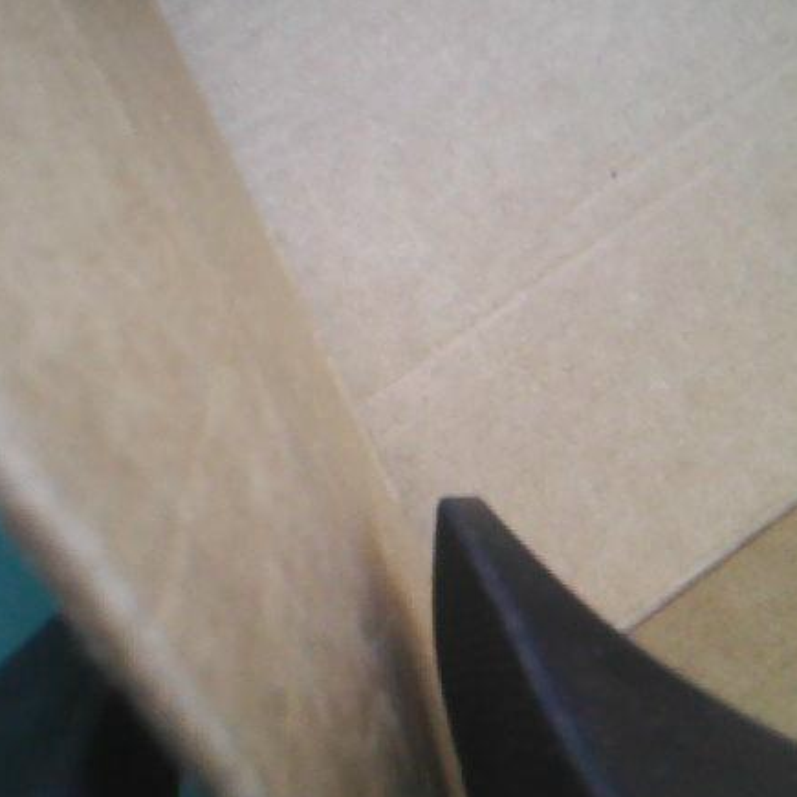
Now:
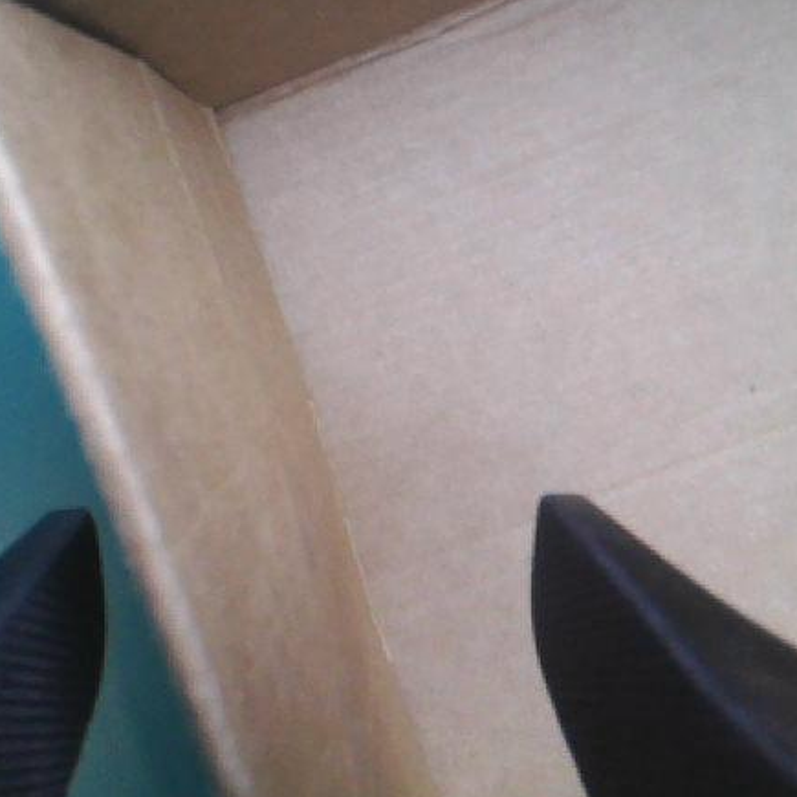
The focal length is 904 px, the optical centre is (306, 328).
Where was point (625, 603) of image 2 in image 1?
on the gripper
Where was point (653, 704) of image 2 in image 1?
on the gripper
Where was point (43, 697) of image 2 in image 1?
on the gripper
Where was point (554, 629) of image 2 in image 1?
on the gripper
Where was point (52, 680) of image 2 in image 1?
on the gripper
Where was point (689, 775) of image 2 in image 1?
on the gripper
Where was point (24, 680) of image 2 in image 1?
on the gripper
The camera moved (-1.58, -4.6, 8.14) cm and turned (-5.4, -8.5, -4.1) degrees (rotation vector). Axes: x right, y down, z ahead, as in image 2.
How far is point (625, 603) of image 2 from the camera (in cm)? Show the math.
Match in image 1: it moves with the camera, so can't triangulate
Depth by eye ≈ 8.9 cm
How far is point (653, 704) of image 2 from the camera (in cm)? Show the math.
Match in image 1: it moves with the camera, so can't triangulate
Depth by eye ≈ 8.3 cm
